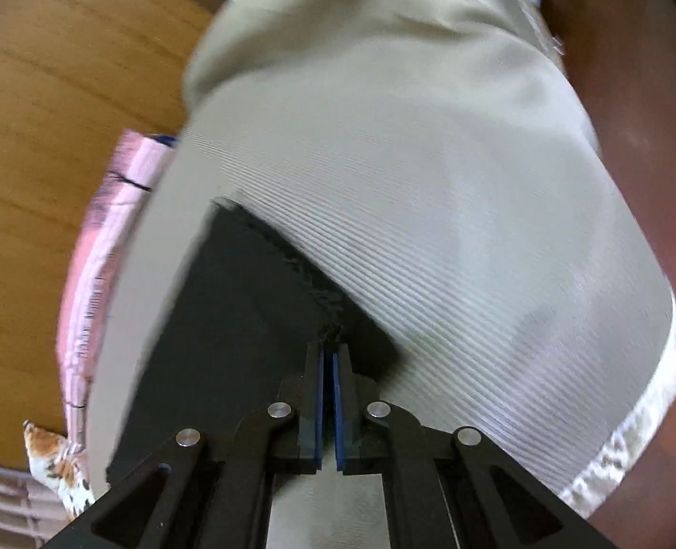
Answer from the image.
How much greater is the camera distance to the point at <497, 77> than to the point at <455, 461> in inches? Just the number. 2.7
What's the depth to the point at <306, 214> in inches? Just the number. 6.9
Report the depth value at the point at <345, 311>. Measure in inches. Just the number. 5.5
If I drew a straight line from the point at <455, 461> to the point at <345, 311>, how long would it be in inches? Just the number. 3.5
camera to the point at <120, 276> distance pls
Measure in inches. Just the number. 16.8
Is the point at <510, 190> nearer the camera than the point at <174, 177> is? yes
